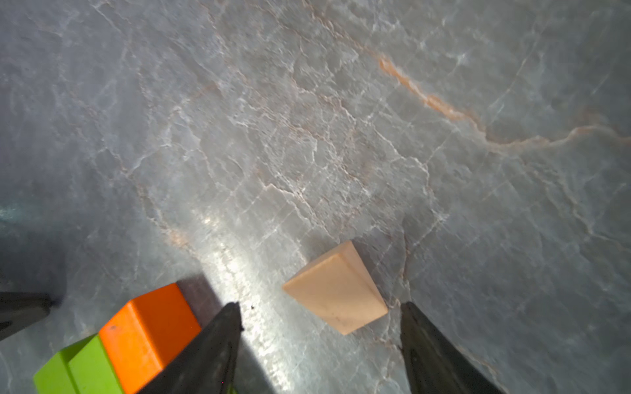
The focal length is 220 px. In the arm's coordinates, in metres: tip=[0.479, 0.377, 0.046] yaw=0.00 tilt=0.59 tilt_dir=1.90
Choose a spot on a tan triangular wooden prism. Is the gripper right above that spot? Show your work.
Tan triangular wooden prism: at (331, 286)
Spot straight below the gripper: (322, 308)
Offset right in the image ≈ 0.005 m
Offset up in the image ≈ 0.011 m
Image right, in the arm's axes = (cos(yaw), sin(yaw)) = (cos(0.00), sin(0.00)) = (1.000, 0.000)
Image up, in the arm's axes = (-sin(yaw), cos(yaw)) = (0.000, 1.000)
Move = offset right * image right + offset up * image up = 0.005 * (1.000, 0.000) + 0.011 * (0.000, 1.000) = (0.005, 0.011) m
Target = tip + move = (0.479, 0.377) + (0.005, 0.011) = (0.484, 0.388) m
Length of the move = sqrt(0.005^2 + 0.011^2) = 0.012 m
Lined up (within 0.02 m)? 0.012 < 0.02, so yes
